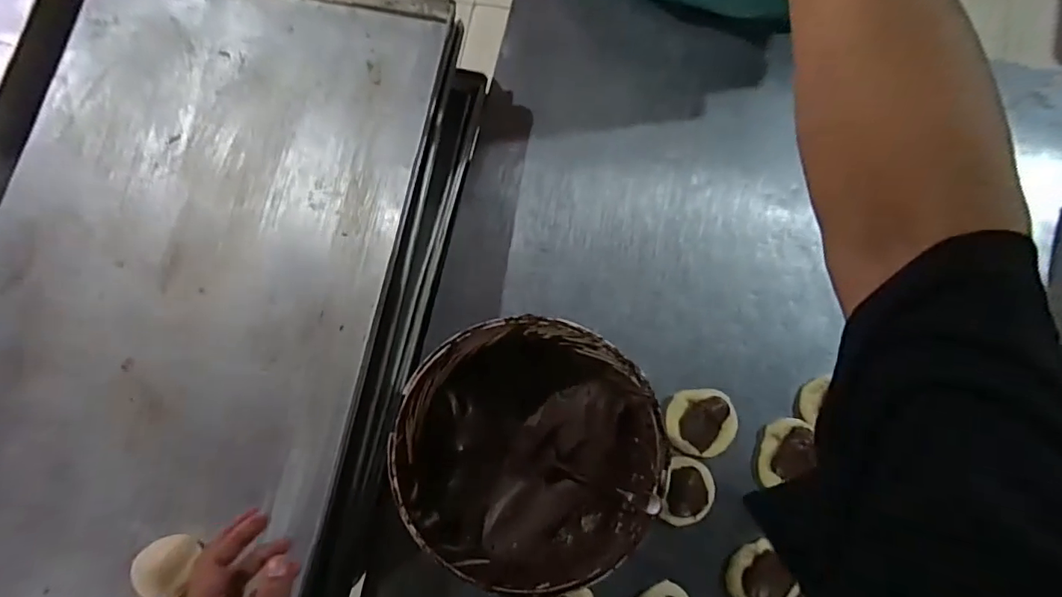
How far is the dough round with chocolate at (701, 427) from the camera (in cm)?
56.2
